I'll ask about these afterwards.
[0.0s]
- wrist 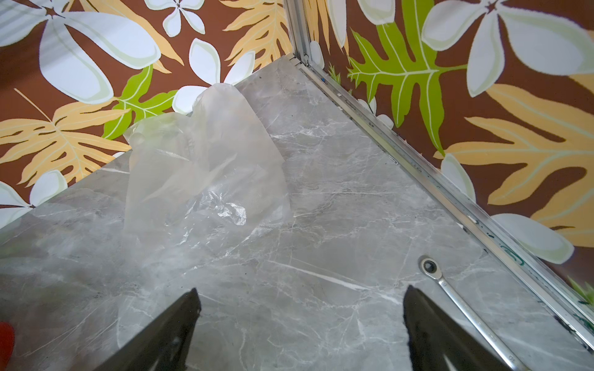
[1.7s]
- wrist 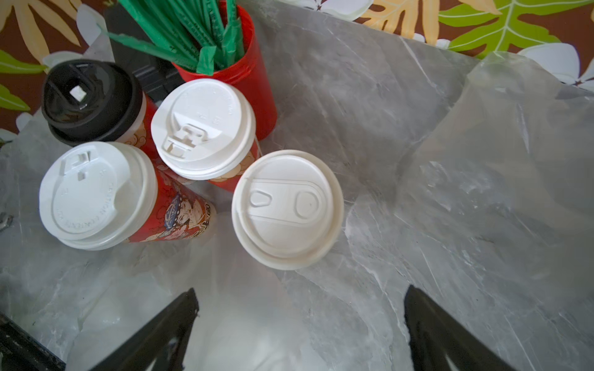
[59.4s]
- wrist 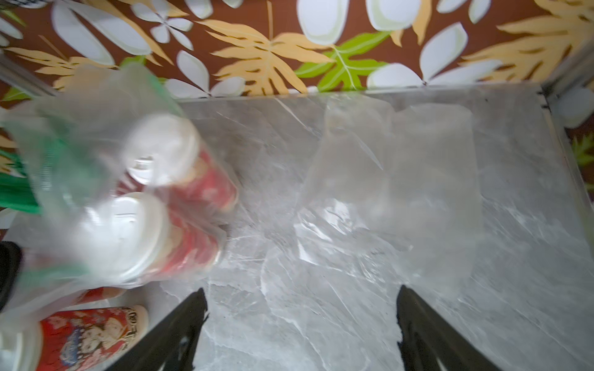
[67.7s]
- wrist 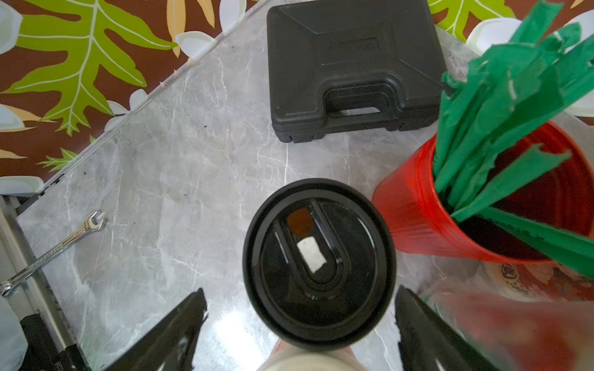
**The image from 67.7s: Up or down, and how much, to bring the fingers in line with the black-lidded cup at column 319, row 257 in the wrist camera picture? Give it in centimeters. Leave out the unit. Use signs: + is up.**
0.6

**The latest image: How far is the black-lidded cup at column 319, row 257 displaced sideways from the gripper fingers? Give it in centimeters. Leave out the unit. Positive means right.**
1.2

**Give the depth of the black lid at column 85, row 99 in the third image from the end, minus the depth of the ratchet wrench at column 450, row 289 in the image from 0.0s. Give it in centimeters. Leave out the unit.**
-4.3

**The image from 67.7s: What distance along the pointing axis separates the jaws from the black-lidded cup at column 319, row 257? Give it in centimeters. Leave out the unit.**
2.1

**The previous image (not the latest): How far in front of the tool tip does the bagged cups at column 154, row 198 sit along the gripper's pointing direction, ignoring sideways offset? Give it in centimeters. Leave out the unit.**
14.1

